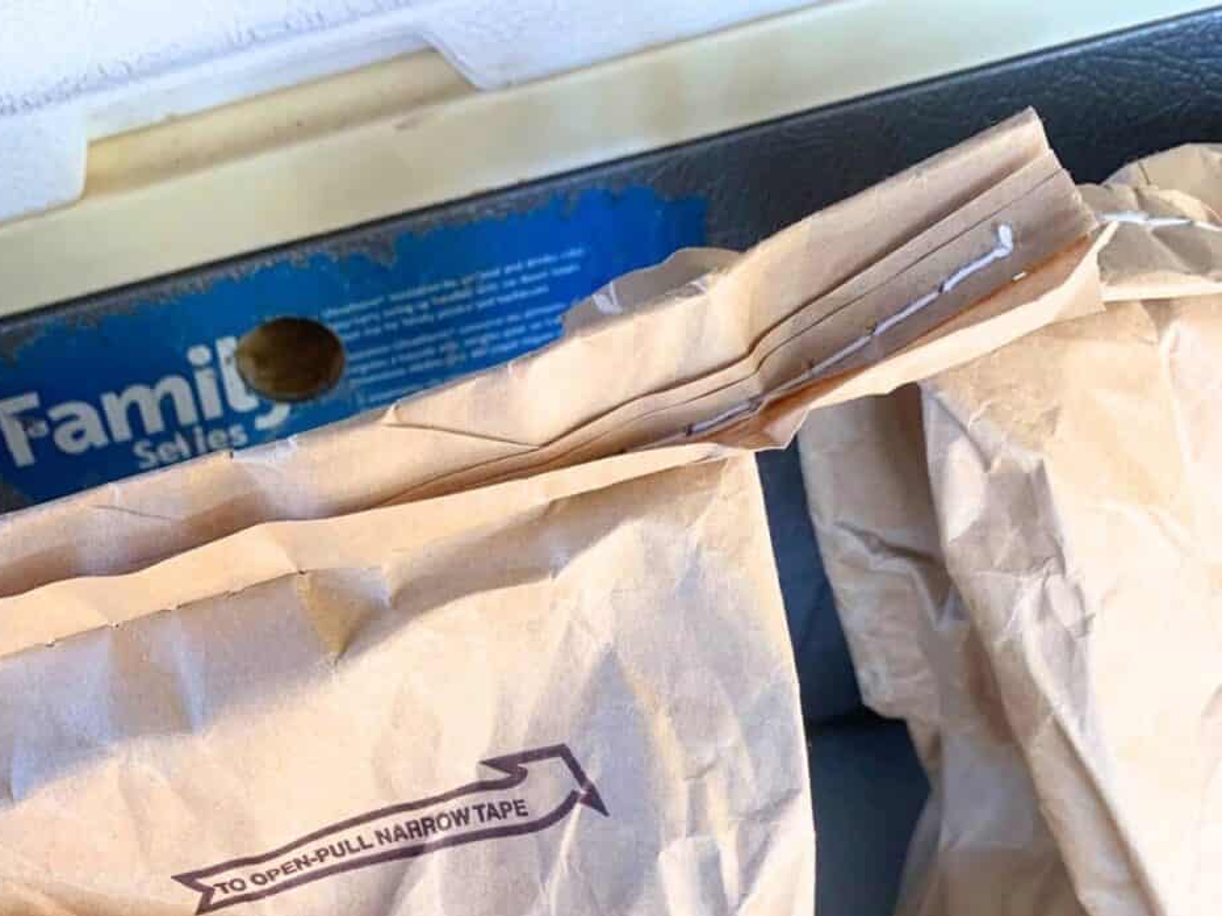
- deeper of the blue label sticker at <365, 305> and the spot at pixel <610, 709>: blue label sticker at <365, 305>
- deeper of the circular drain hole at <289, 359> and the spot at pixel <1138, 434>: circular drain hole at <289, 359>
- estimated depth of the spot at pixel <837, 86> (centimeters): 52
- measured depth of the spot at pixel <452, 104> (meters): 0.51
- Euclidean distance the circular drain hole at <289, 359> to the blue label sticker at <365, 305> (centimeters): 4
